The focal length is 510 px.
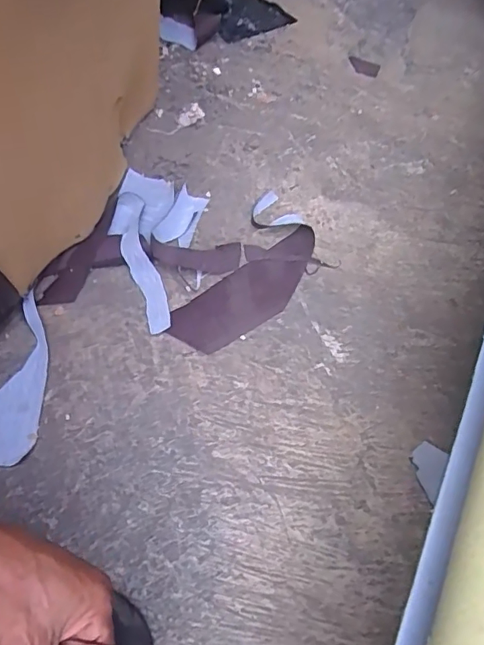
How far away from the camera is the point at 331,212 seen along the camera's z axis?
66.9 centimetres

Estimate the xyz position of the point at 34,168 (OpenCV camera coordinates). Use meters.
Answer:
(-0.182, -0.135, 0.451)

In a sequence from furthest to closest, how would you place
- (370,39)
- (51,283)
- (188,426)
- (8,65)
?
(370,39)
(51,283)
(188,426)
(8,65)

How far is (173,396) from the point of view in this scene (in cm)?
54.8

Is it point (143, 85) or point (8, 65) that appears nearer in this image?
point (8, 65)

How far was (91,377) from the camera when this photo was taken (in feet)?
1.798

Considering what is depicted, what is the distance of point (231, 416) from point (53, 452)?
0.183 meters

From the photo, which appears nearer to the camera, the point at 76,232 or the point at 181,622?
the point at 181,622

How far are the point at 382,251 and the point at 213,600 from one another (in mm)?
437

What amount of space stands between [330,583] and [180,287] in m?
0.345

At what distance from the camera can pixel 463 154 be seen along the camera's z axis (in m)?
0.723

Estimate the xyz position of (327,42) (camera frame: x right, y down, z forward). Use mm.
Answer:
(135, -442, 811)

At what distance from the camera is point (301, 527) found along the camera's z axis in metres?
0.498

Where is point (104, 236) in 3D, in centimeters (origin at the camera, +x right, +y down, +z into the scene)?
(-16.4, -10.3, 61.1)

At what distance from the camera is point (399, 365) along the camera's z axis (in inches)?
22.76

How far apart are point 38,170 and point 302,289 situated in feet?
1.023

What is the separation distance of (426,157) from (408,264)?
183 millimetres

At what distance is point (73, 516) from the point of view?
0.493m

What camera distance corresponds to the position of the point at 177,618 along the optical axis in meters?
0.459

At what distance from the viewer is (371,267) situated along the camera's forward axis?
0.635 meters

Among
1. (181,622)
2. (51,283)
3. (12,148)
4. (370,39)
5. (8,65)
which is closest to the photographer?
(8,65)

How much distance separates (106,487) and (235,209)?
0.364 meters

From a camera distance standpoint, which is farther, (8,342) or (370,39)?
(370,39)
